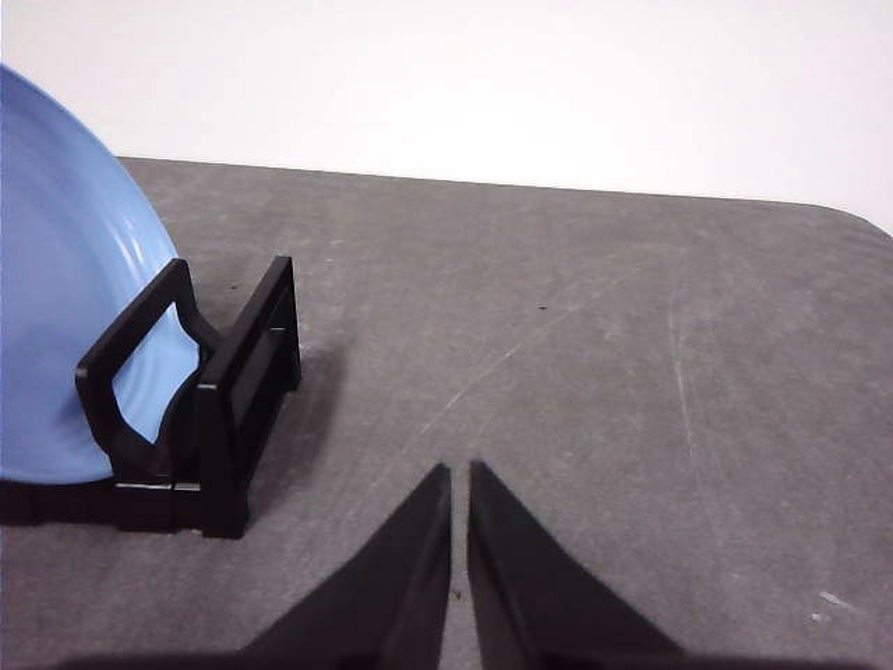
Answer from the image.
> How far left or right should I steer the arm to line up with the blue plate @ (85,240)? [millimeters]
left 191 mm
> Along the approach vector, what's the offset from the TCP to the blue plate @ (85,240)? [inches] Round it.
8 in
